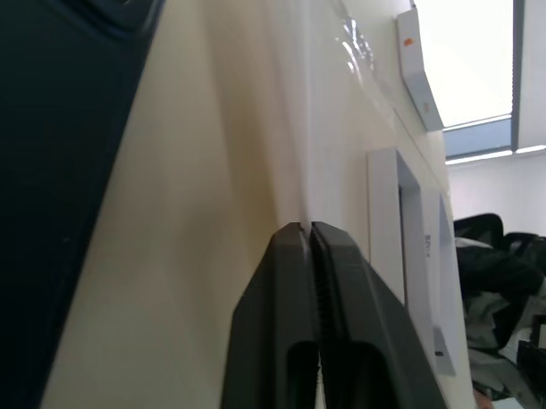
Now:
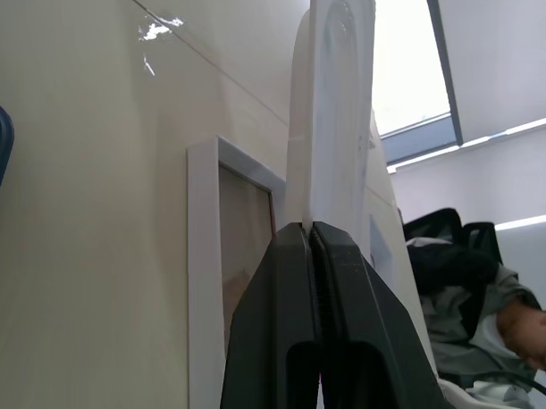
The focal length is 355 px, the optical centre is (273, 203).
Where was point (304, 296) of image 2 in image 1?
on the gripper
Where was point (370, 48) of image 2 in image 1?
out of view
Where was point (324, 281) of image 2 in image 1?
on the gripper
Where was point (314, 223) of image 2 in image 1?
on the gripper
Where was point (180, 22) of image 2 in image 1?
out of view
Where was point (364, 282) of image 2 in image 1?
on the gripper
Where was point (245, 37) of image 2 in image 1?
out of view
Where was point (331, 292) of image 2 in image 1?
on the gripper
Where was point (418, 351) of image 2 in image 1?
on the gripper
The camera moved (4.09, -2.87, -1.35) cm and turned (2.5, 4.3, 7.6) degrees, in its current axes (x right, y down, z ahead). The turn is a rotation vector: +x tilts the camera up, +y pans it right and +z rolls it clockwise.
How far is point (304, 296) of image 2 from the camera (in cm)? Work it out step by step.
Same point in image 1: it moves with the camera, so can't triangulate
Depth ≈ 6.5 cm
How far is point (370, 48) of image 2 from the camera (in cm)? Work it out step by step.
Same point in image 1: out of view, so can't triangulate
Depth ≈ 16.0 cm
